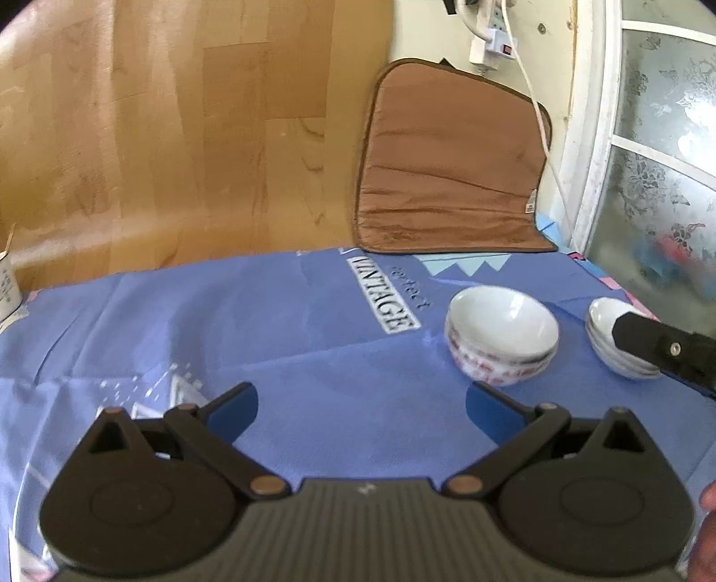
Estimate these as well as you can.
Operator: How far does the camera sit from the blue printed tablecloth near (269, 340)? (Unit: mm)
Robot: 288 mm
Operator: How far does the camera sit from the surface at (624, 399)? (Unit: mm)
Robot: 237 mm
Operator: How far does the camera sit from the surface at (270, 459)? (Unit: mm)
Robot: 191 mm
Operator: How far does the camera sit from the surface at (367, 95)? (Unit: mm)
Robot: 419 mm
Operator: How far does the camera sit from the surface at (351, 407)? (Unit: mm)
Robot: 233 mm
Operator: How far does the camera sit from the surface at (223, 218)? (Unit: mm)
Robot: 458 mm
